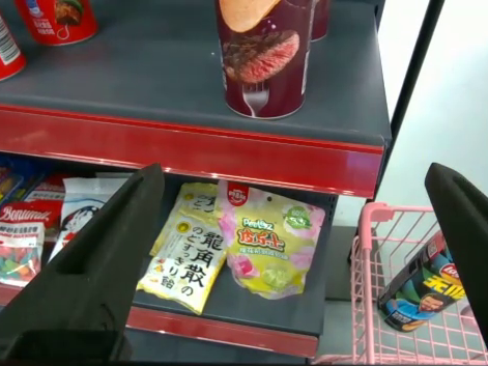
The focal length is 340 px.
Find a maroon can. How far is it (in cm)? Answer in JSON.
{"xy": [264, 26], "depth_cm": 20.1}
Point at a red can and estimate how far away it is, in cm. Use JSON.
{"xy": [59, 20], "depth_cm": 32.9}
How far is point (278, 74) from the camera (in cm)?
22.3
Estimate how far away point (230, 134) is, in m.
0.250
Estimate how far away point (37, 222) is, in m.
0.651
